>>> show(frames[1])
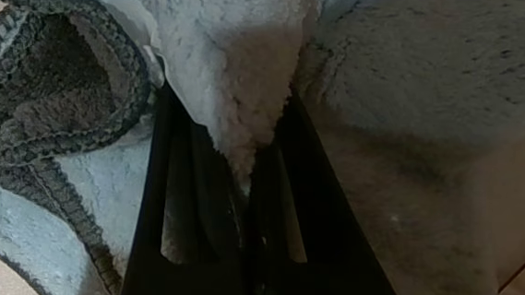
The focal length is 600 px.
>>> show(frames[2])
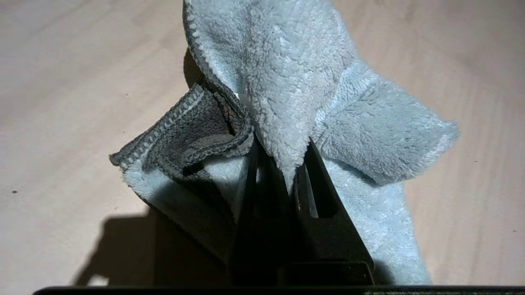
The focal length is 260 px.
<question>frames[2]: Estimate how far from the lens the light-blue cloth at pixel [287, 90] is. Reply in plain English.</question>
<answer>Maybe 10.4 cm.</answer>
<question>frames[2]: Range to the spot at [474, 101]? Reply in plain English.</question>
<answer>It's 18.0 cm away.</answer>
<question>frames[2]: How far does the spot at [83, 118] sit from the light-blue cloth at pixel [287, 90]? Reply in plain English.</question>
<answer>roughly 10.0 cm</answer>
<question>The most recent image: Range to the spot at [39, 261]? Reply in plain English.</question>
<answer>Around 10.8 cm.</answer>
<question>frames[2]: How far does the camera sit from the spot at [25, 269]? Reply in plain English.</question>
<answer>It's roughly 10.7 cm from the lens.</answer>
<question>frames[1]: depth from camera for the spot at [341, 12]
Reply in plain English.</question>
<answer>13.7 cm.</answer>
